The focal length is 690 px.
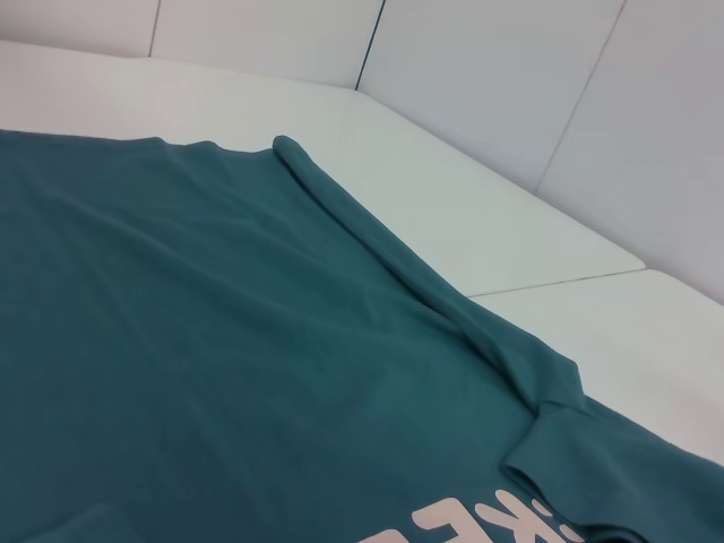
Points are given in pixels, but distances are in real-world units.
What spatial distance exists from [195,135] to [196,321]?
354 mm

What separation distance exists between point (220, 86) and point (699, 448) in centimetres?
69.9

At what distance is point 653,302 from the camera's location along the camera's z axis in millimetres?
723

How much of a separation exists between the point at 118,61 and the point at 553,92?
562 millimetres

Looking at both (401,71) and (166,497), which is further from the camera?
(401,71)

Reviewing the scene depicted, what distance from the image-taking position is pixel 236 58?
0.990 meters

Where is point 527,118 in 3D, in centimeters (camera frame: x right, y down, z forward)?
(24.0, -21.9, 96.1)

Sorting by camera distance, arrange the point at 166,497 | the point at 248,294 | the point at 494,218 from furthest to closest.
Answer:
the point at 494,218
the point at 248,294
the point at 166,497

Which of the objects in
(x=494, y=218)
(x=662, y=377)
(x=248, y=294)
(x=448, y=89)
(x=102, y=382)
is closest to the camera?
(x=102, y=382)

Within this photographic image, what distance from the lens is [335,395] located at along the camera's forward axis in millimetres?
397

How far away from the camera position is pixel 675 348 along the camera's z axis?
63.2 cm

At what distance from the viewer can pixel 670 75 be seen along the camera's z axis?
2.706 ft

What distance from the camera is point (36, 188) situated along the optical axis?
499 millimetres

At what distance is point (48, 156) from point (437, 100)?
655 mm

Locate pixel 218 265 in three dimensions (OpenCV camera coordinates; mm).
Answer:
(-96, -8, 488)

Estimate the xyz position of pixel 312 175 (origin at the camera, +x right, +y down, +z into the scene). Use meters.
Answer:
(-0.042, -0.101, 0.694)

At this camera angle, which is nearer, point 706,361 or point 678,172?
point 706,361

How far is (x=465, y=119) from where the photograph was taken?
103.2cm

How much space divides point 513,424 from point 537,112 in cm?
62.7

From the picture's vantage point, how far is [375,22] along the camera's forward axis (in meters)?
1.117

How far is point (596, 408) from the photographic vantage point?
47.9cm

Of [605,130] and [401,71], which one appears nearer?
[605,130]

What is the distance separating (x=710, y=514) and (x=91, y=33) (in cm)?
80.6
